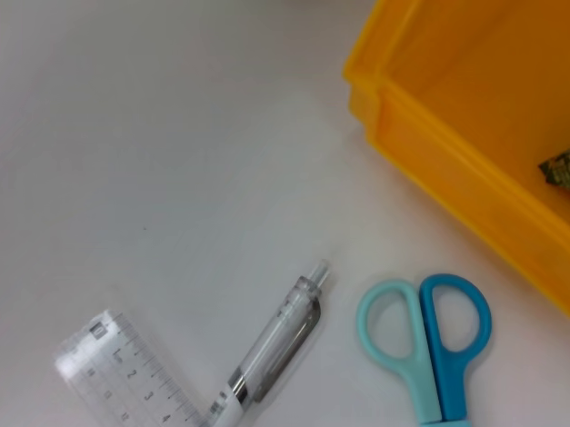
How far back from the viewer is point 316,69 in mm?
256

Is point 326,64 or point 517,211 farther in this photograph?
point 326,64

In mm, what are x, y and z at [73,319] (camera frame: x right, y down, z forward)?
(-85, 42, 222)

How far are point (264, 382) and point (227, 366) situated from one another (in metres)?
0.016

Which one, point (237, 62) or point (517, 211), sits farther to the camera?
point (237, 62)

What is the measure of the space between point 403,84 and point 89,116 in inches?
5.44

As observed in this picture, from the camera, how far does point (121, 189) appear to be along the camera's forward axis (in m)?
0.239

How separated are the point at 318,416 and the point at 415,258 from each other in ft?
0.243

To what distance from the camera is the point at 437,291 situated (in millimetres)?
225

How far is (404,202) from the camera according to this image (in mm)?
236

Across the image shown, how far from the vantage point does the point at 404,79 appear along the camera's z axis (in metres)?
0.210

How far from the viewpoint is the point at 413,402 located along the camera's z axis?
21.1 centimetres

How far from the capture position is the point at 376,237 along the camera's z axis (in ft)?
0.758

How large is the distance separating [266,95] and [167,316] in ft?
0.352

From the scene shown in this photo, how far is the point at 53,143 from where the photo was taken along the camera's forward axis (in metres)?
0.246

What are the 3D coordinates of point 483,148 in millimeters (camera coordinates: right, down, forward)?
(86, -28, 241)

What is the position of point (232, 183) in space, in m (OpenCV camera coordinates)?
(-0.023, -0.013, 0.239)

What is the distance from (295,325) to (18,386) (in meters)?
0.109

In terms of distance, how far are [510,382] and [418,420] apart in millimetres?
39

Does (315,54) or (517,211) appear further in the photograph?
(315,54)

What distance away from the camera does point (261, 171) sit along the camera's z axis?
24.1cm
